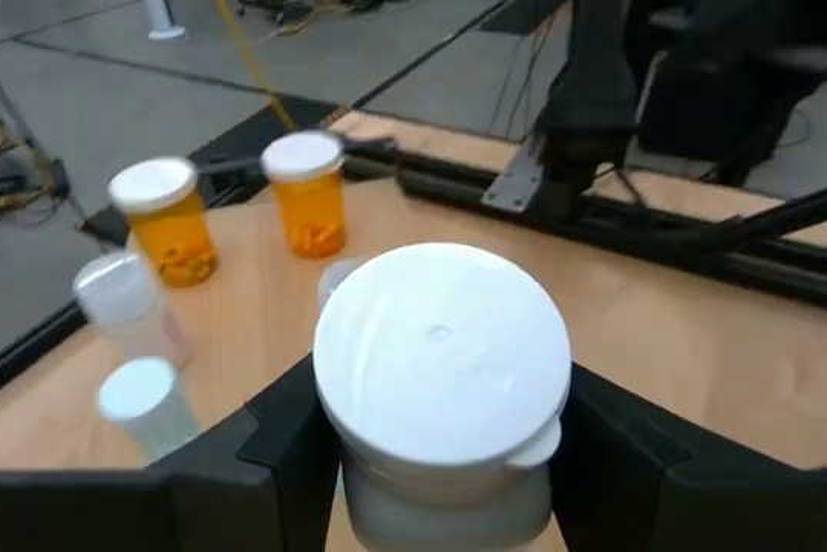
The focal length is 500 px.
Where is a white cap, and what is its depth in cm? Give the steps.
Pixel: (155, 183)
Edges: (110, 198), (194, 170)
Apparent span = sqrt((194 - 110)^2 + (198 - 170)^2) = 89 px
True span ≈ 4.6 cm
Distance = focal length * true span / apparent span = 500 * 4.6 / 89 = 25.8 cm
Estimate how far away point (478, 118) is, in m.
2.72
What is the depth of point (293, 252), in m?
0.32
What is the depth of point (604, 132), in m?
0.47
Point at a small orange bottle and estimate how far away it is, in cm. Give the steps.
Pixel: (305, 155)
Edges: (301, 132), (306, 256)
Apparent span = sqrt((306 - 301)^2 + (256 - 132)^2) = 124 px
True span ≈ 7.5 cm
Distance = focal length * true span / apparent span = 500 * 7.5 / 124 = 30.2 cm
